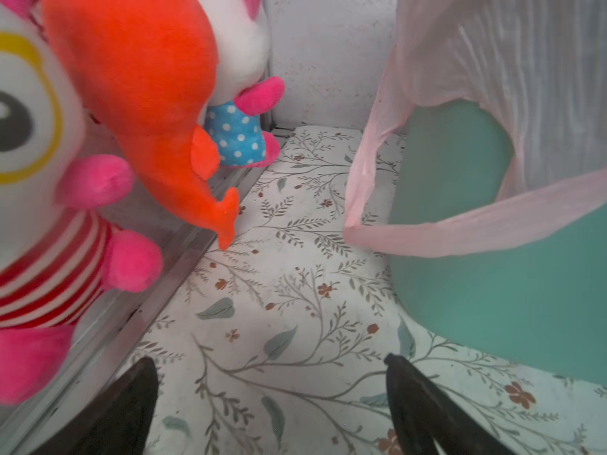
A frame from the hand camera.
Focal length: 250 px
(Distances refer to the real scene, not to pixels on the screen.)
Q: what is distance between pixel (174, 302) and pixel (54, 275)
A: Around 0.108 meters, point to point.
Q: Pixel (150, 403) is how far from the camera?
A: 0.082 meters or so.
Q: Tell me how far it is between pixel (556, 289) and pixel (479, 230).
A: Straight line: 0.076 meters.
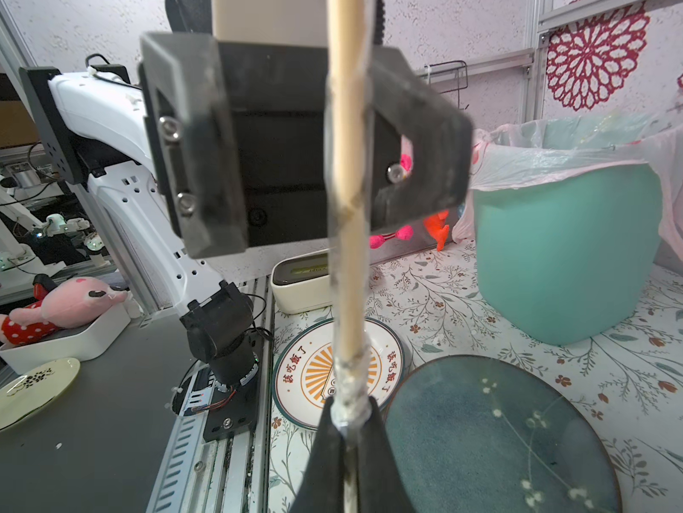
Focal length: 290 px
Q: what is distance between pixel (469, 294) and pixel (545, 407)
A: Around 0.238 meters, point to point.
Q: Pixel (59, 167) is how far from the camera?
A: 0.326 meters or so.
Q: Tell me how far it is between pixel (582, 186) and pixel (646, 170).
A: Straight line: 0.057 meters.
